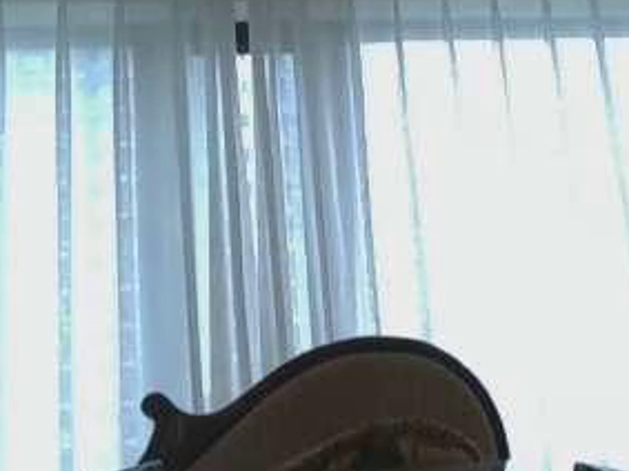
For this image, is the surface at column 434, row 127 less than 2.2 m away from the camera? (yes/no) No.
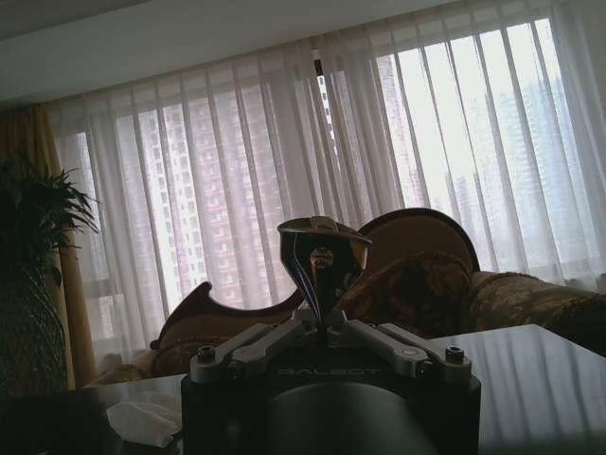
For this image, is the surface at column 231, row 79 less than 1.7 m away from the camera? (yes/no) No.
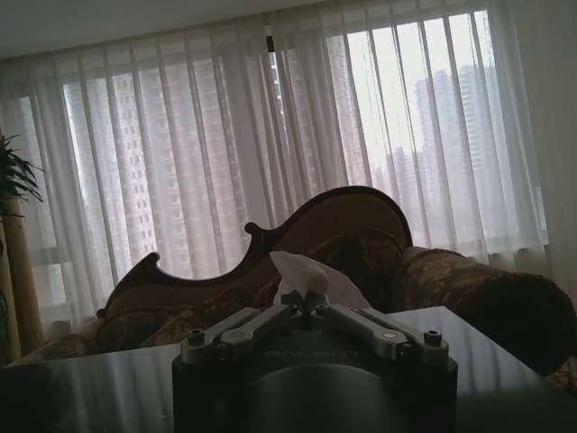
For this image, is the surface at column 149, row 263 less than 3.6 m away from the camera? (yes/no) Yes.
